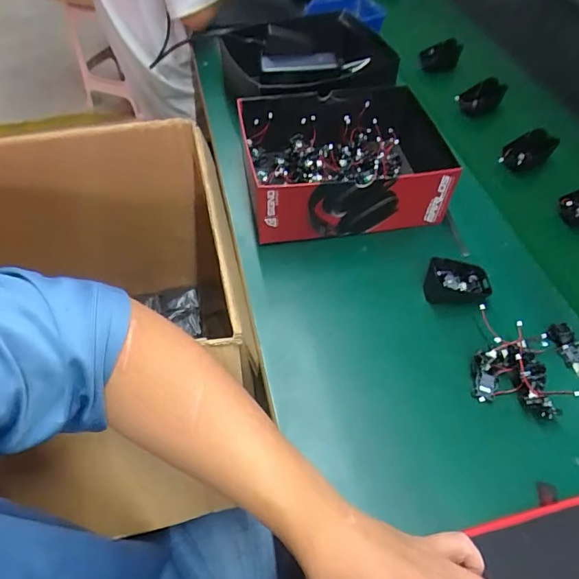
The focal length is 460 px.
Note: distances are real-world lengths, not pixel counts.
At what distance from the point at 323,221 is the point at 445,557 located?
35.6cm

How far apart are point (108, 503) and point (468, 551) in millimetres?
320

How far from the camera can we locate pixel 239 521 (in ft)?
1.688

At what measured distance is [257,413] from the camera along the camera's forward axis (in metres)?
0.362

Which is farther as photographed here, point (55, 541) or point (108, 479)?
point (108, 479)

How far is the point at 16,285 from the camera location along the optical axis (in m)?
0.303

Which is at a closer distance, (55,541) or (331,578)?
(55,541)

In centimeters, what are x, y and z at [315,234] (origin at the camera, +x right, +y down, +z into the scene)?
(3.3, -6.7, 56.4)

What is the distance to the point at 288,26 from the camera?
71.4 cm

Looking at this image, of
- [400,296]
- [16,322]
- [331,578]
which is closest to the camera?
[16,322]

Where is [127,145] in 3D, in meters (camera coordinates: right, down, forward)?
(-0.220, -0.195, 0.620)

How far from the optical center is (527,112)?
67.4cm

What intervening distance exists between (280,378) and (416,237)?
0.251 meters

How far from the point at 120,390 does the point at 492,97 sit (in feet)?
2.264

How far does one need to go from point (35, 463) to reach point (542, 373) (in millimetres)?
475

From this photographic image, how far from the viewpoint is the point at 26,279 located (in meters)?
0.313

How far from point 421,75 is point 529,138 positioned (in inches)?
9.24

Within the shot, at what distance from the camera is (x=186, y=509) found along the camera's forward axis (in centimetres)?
45.4

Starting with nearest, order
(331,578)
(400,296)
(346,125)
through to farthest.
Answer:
(331,578) < (400,296) < (346,125)

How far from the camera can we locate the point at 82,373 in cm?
31.2

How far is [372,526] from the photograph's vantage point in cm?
34.3

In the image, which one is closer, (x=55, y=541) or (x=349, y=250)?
(x=55, y=541)

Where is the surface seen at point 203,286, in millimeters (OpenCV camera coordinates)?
(-163, -6, 867)
